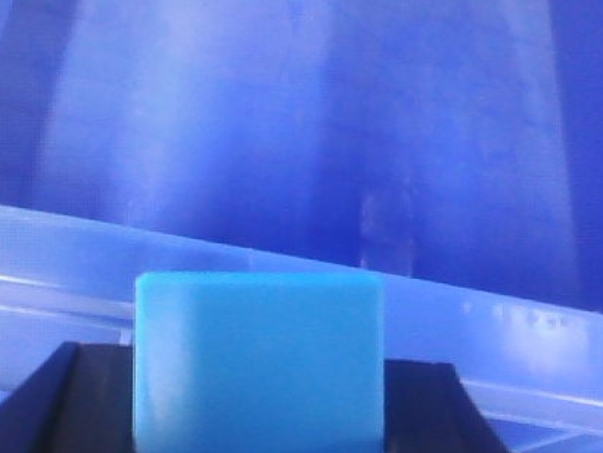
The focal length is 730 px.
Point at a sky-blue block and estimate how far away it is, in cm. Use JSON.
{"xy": [261, 366], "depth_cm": 9.6}
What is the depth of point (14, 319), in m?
0.176
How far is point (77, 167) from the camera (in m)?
0.340
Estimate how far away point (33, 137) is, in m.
0.343
